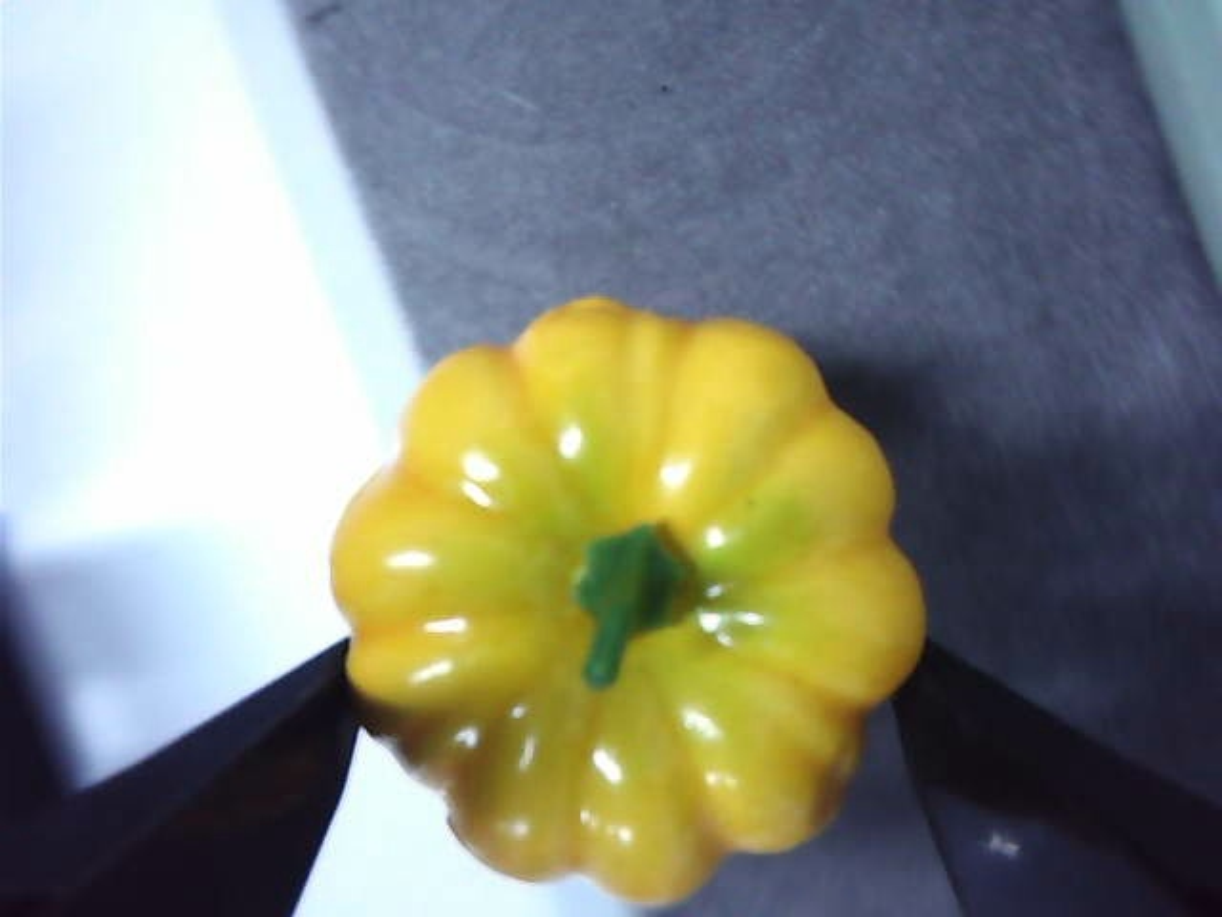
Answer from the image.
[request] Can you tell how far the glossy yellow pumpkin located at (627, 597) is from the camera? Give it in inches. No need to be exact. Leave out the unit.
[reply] 4
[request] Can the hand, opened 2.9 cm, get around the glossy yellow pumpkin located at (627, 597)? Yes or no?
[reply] no
